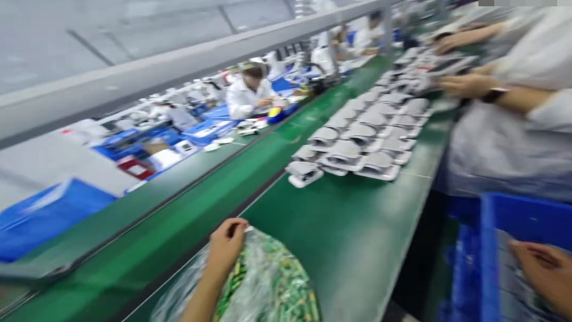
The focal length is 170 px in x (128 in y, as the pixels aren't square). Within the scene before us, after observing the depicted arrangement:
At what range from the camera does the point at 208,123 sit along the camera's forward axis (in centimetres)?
191.7

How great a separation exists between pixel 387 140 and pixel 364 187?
0.180 meters

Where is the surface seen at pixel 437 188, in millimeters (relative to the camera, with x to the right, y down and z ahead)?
(670, 160, 811)

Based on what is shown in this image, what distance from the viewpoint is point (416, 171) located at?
0.442 meters

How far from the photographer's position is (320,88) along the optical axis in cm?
129.8

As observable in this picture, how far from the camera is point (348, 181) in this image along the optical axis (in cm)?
49.4

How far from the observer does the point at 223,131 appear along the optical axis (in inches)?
53.15

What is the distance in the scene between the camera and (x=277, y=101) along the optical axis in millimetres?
1044

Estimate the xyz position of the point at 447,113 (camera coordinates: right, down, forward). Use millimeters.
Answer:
(577, -229, 637)

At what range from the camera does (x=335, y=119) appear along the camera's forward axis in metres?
0.537

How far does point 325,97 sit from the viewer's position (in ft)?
4.331

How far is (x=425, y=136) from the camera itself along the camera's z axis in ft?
1.725

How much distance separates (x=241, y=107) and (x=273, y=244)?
1288mm

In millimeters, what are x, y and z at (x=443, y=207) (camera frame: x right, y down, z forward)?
(764, 296, 900)
